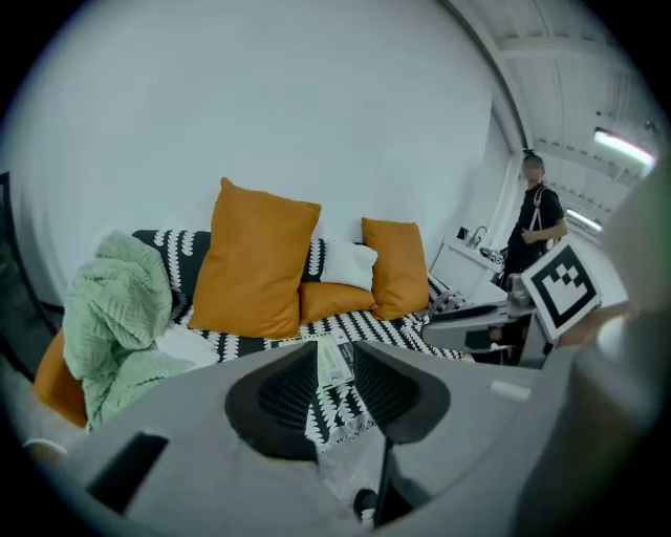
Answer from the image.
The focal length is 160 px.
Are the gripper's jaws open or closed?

The gripper is open.

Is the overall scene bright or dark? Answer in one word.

Bright

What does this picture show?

A gripper reaches over a couch with a black and white patterned cover, orange and white cushions and a light green blanket, while a person in dark clothes stands in the background.

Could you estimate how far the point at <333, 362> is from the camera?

42.3 cm

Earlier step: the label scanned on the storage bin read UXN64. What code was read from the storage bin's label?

It was UXN64.

